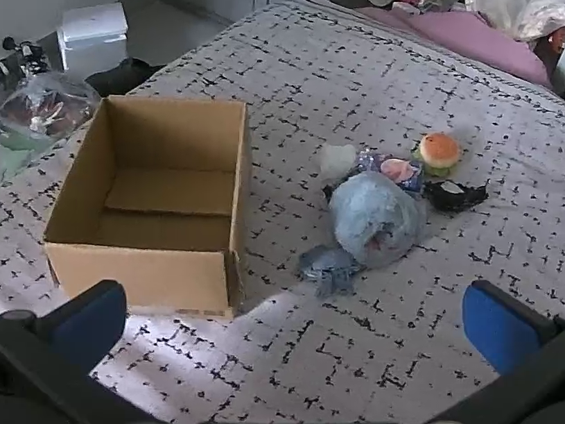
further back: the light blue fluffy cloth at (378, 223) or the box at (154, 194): The box.
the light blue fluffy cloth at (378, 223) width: 88 mm.
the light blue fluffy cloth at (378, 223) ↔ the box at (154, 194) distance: 231 mm.
